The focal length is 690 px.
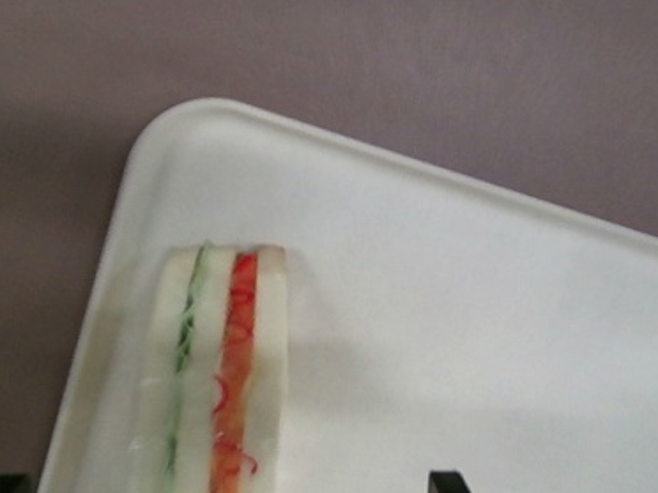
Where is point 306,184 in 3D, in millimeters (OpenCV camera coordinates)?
(-9, -25, 275)

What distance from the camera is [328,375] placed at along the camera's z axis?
11.45 inches

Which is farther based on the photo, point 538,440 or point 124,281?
point 538,440

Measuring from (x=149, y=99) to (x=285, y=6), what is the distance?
6.5 cm

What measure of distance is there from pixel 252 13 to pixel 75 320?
0.143 m

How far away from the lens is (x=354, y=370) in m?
0.291

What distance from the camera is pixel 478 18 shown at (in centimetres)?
26.8

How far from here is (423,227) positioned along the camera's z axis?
28.2 centimetres

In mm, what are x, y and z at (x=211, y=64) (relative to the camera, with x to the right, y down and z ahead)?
(-46, -71, 265)

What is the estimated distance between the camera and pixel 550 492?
30.8 centimetres

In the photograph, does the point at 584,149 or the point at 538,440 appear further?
the point at 538,440

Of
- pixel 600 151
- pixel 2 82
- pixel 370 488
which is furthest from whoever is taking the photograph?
pixel 370 488

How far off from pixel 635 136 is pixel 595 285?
0.064 meters

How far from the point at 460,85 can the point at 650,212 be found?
9.8 cm

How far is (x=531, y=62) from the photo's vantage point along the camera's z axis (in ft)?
0.895

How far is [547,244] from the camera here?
28.7cm

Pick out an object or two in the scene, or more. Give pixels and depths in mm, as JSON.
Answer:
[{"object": "tray", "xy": [535, 363], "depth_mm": 296}, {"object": "sandwich", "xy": [207, 442], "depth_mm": 232}]

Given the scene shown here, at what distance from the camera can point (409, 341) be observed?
291 millimetres
